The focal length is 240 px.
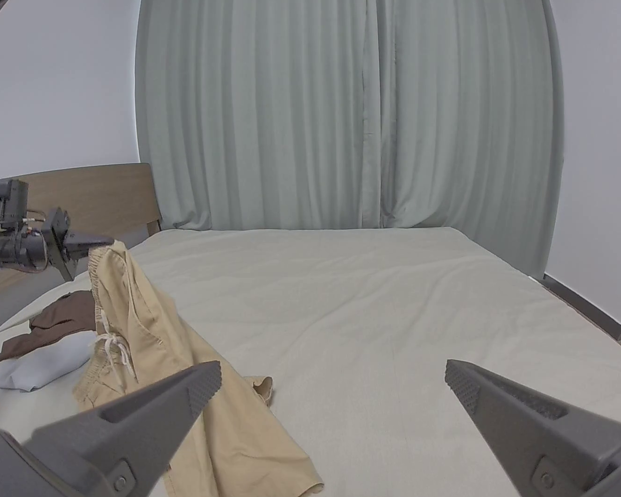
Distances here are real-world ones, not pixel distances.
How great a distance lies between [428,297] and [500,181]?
1.125 metres

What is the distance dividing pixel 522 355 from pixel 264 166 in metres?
1.460

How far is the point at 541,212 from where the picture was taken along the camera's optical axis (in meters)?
1.175

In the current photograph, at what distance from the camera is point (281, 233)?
1.404 metres

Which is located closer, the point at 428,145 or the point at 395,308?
the point at 395,308

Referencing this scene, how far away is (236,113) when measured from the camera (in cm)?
128.3

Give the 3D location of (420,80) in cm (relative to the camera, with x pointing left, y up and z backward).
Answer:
(-60.3, 94.2, -109.7)

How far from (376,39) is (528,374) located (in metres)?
1.561

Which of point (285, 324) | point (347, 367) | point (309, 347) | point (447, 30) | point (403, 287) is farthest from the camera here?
point (447, 30)

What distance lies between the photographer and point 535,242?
1.253 m

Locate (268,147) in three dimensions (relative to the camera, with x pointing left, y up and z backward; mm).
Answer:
(257, 594, -1365)

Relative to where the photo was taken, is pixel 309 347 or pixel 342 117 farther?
pixel 342 117

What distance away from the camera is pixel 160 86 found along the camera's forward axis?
122.4 centimetres

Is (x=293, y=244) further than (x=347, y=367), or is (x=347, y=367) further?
(x=293, y=244)

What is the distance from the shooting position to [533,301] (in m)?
0.555

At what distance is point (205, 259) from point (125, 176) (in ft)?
2.670

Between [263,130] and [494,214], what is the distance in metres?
1.528

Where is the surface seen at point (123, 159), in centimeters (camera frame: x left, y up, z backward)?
(120.0, 54.6, -127.7)

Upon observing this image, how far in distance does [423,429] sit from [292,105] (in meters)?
1.487

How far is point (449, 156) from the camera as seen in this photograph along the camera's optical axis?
3.943ft

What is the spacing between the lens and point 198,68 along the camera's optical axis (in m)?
1.211

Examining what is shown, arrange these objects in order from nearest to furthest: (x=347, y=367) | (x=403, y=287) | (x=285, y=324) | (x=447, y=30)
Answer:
(x=347, y=367)
(x=285, y=324)
(x=403, y=287)
(x=447, y=30)

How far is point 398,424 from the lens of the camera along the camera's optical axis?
1.033 feet
